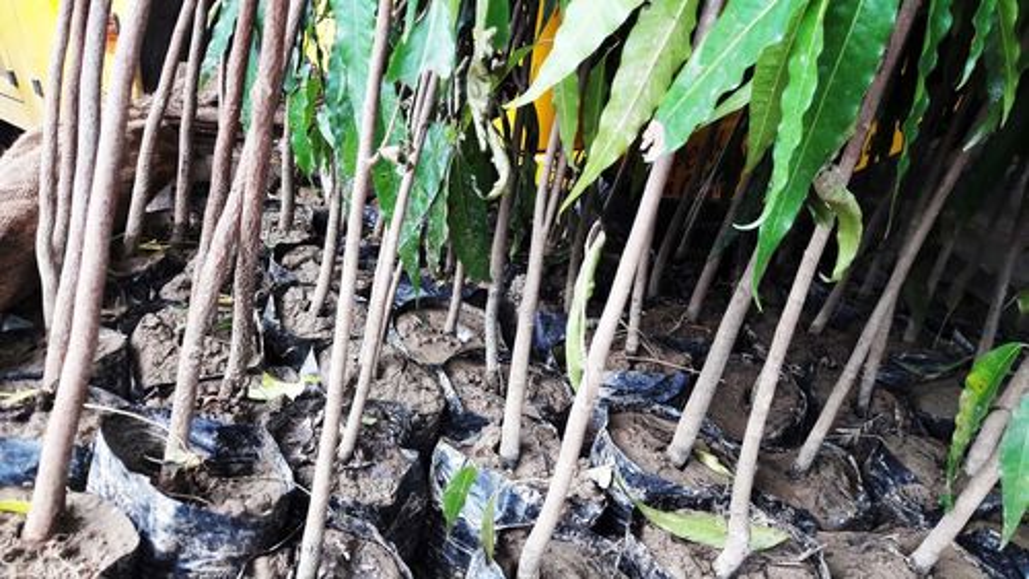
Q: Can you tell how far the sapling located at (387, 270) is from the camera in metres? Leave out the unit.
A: 0.677
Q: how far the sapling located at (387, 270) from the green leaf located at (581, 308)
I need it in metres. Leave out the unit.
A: 0.166
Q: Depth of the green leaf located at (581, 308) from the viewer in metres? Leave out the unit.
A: 0.589
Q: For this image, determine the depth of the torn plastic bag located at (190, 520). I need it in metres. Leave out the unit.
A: 0.673
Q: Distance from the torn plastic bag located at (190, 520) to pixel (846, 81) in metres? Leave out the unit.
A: 0.538
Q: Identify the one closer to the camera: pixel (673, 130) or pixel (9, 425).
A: pixel (673, 130)
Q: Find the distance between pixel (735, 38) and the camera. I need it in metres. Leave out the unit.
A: 0.483
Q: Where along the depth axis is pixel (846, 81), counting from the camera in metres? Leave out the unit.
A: 0.501
